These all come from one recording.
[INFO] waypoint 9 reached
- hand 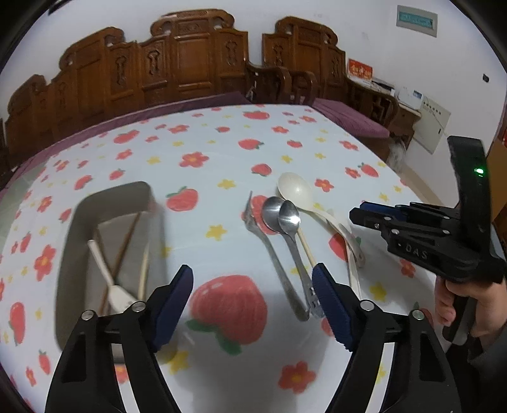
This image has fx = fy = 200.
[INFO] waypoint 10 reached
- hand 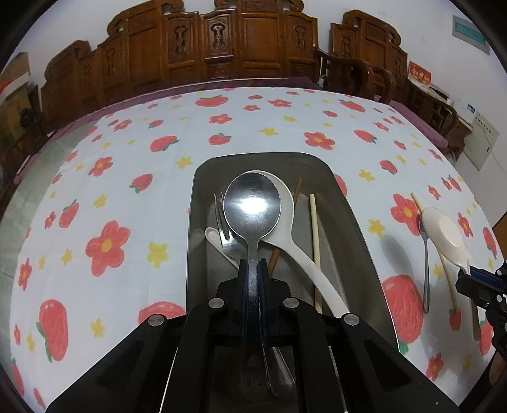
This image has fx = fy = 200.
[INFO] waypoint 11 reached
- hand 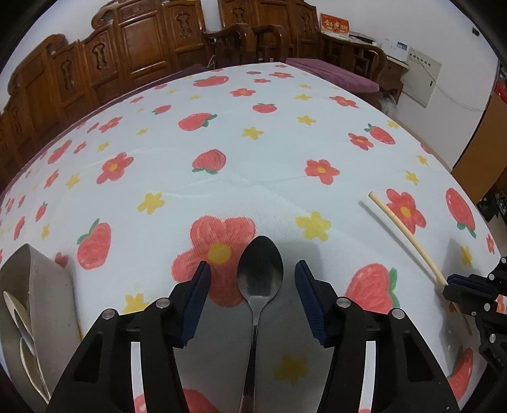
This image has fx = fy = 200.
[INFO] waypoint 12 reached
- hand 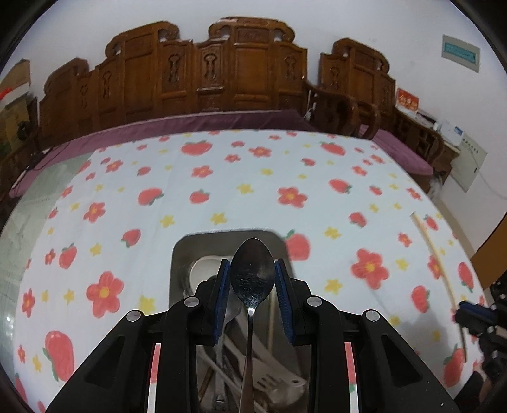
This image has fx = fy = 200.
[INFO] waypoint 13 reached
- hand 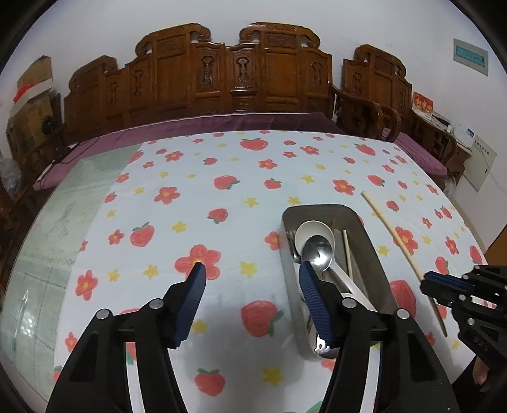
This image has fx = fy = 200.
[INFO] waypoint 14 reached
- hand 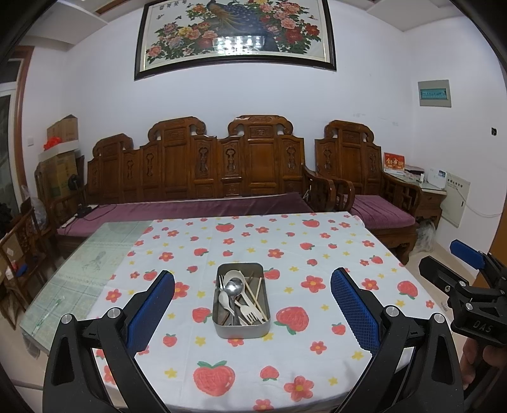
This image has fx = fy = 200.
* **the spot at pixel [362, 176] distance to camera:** 1.553 m
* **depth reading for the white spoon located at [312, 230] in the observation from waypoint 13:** 0.261 m
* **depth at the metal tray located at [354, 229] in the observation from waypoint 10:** 0.134 m
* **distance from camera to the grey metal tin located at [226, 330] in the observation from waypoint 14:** 0.352 m
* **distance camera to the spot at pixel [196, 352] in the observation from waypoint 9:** 0.147 m
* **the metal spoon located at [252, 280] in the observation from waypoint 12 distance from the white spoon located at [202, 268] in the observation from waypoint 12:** 0.099 m
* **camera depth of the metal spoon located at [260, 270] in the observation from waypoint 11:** 0.111 m
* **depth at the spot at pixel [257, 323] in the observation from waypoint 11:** 0.107 m
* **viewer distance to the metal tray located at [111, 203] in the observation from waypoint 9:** 0.220 m
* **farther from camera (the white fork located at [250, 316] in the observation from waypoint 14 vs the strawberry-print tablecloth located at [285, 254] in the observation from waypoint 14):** The strawberry-print tablecloth
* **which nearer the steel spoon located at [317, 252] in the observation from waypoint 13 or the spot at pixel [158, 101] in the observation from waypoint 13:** The steel spoon located at [317, 252] in the observation from waypoint 13
